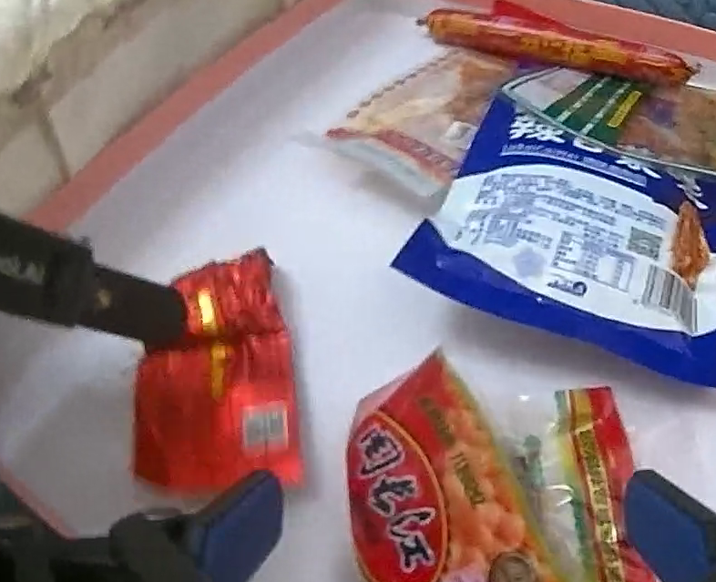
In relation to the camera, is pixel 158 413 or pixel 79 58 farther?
pixel 79 58

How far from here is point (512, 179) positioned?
0.829 ft

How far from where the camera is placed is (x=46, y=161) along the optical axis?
26.7 cm

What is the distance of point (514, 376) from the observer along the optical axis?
226mm

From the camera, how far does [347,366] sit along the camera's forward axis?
0.780ft

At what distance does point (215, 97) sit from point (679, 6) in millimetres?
245

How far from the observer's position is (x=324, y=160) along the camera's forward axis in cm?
31.0

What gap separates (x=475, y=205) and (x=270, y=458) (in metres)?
0.115

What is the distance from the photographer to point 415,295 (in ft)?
0.837

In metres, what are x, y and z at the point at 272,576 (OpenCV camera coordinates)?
(-0.028, 0.085, 0.191)

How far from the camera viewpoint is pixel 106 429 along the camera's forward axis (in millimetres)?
240

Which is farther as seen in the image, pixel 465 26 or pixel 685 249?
pixel 465 26

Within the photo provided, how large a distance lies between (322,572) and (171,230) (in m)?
0.168

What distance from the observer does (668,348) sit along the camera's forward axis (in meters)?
0.204

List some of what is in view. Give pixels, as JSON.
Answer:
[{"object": "peanut packet", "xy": [444, 513]}]

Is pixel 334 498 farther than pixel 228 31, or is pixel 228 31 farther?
pixel 228 31

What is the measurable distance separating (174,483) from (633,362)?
161 millimetres

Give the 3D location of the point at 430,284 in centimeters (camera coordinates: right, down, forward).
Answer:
(2.4, -0.2, 22.6)
